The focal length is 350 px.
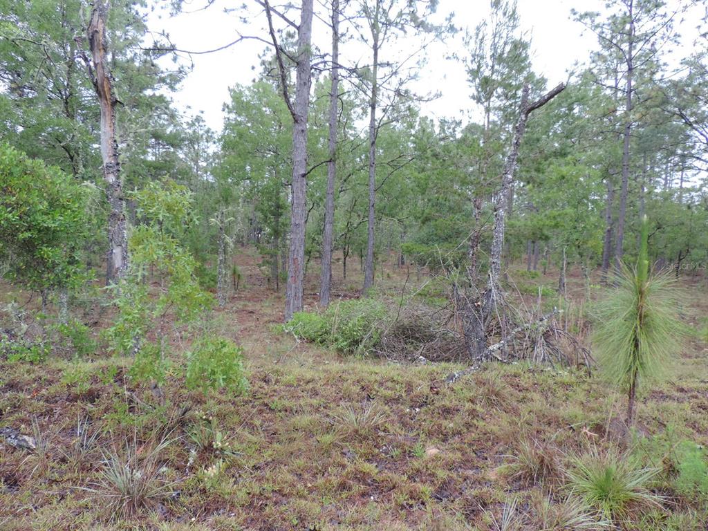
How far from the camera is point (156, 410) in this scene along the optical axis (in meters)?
2.98

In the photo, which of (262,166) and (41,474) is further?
(262,166)

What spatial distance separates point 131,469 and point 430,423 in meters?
2.42

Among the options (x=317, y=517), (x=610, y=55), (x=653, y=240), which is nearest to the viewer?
(x=317, y=517)

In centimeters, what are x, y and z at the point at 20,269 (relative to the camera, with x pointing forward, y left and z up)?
(445, 423, -6)

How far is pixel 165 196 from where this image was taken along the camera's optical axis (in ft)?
8.70

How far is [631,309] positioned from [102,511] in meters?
3.69

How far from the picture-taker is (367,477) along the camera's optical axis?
262 cm

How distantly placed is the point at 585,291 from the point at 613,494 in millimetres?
3960

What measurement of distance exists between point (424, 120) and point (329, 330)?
858 cm

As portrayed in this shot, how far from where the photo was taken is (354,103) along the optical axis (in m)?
14.0

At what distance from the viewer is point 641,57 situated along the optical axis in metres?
12.9

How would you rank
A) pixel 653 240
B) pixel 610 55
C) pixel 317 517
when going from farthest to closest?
pixel 653 240, pixel 610 55, pixel 317 517

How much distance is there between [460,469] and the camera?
2.73 metres

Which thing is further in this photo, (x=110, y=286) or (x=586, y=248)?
(x=586, y=248)

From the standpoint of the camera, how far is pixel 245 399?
3.54 m

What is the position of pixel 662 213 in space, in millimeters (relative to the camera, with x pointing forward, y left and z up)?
(18734, -16509, 2792)

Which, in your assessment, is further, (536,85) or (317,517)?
(536,85)

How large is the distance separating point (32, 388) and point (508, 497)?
4371 mm

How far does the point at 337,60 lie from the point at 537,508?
11417 mm

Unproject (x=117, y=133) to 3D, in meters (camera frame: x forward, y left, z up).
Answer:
(4.62, 3.11, 1.75)

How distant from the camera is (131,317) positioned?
2.52 meters

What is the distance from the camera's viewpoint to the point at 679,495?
7.39ft
